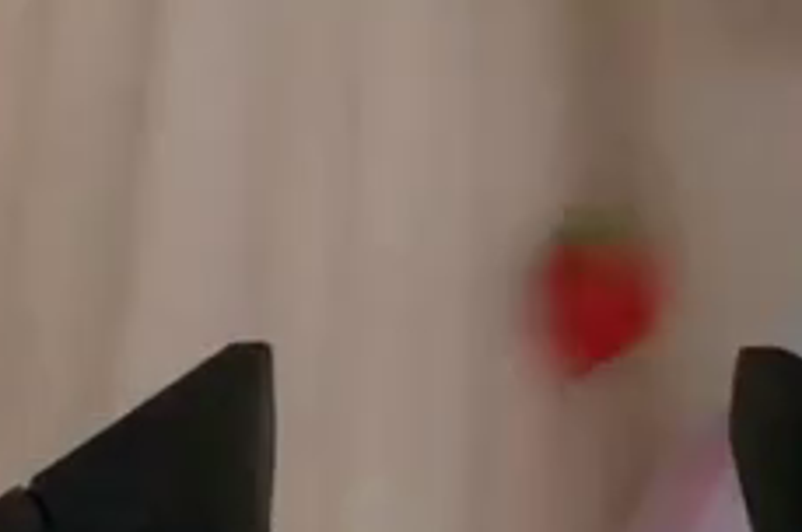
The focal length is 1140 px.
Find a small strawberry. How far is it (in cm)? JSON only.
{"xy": [593, 278], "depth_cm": 30.3}
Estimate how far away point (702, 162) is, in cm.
32.8
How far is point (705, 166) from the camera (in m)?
0.328
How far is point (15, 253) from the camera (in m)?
0.265
